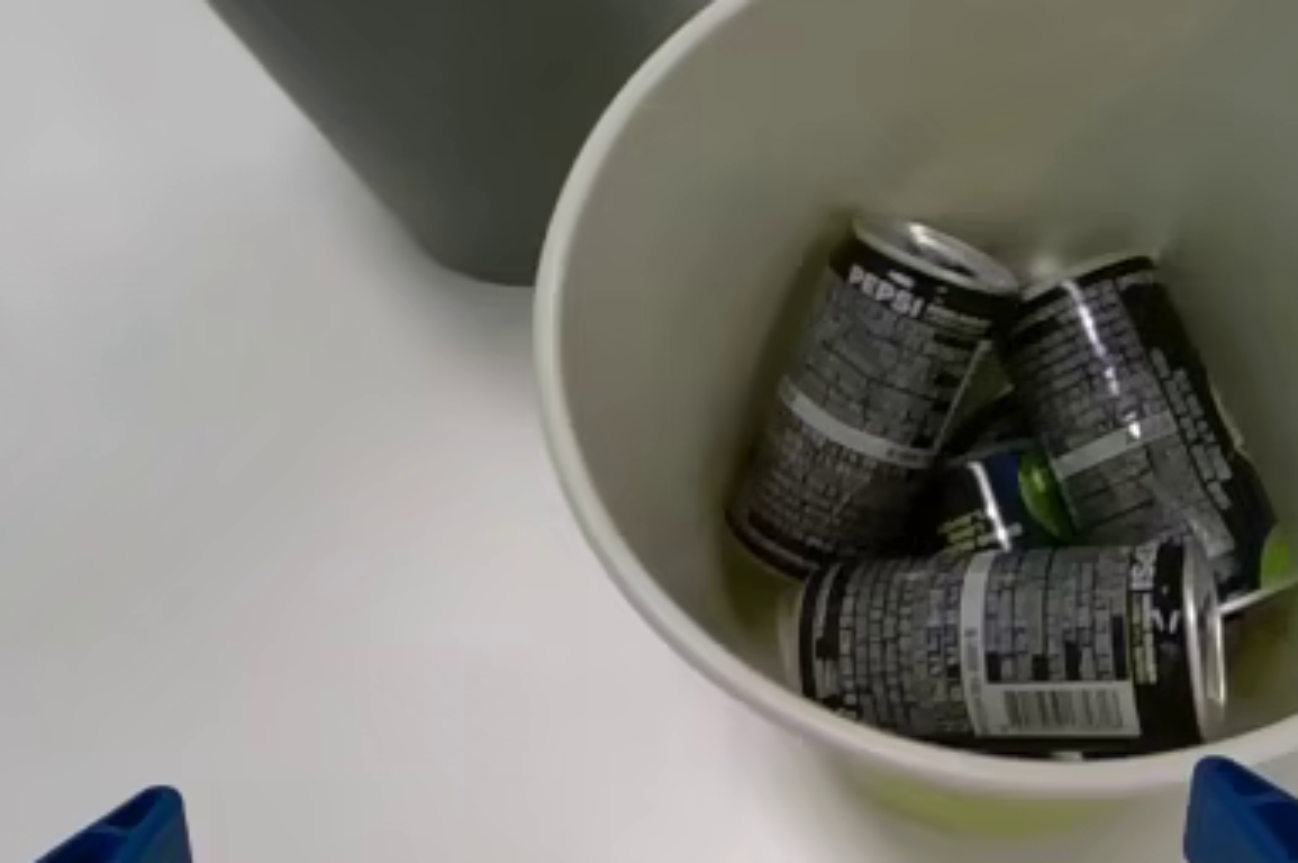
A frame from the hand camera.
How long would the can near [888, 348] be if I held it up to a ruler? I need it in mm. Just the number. 107
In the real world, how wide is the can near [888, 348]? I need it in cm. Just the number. 5.1
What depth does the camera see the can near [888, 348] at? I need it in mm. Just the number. 369
